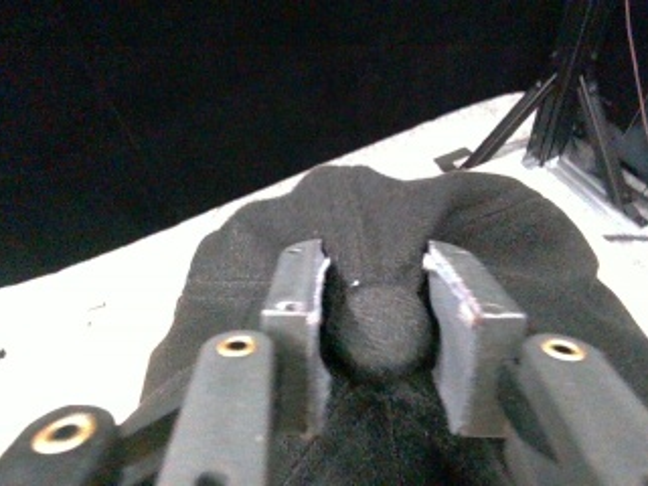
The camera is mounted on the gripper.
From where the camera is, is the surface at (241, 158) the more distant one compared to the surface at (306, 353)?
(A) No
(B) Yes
(B) Yes
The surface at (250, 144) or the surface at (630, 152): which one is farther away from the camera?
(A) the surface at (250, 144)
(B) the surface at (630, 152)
(B) the surface at (630, 152)
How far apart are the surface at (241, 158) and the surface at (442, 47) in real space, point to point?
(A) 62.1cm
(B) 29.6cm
(A) 62.1cm
